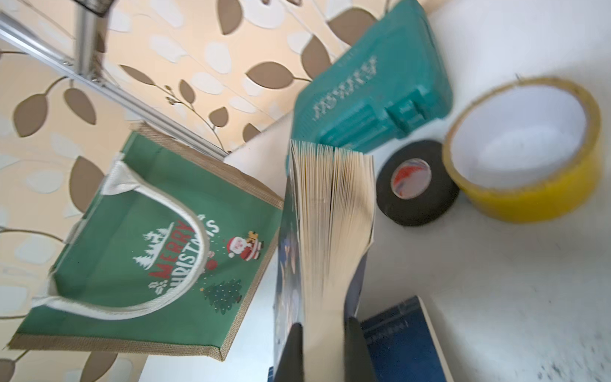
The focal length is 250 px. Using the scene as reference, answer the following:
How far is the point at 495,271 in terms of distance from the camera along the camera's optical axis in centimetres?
18.6

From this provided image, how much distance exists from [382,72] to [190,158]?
0.267 metres

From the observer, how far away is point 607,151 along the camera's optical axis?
0.166 meters

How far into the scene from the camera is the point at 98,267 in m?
0.301

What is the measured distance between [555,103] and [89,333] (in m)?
0.505

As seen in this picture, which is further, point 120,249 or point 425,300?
point 120,249

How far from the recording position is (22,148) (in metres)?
0.642

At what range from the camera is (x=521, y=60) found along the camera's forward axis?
0.779 ft

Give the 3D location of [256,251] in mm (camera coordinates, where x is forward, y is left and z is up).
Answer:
(412, 79, -93)

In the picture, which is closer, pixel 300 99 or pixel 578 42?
pixel 578 42

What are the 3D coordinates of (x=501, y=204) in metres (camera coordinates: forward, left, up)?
(0.169, -0.139, -0.009)

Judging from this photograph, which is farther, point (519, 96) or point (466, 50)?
point (466, 50)

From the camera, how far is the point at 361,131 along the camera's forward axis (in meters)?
0.315

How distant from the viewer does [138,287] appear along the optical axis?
0.329 metres

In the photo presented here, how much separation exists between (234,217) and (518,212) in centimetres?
33.5

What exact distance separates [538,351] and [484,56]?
0.270 metres

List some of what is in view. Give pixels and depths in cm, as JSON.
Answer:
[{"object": "navy book", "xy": [406, 355], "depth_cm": 17.1}, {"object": "canvas bag", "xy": [140, 254], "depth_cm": 32.6}, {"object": "black tape roll", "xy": [413, 185], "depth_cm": 25.2}, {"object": "yellow tape roll", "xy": [525, 193], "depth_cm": 15.2}, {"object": "green tool case", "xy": [371, 89], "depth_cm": 30.9}]

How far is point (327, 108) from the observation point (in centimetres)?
37.5
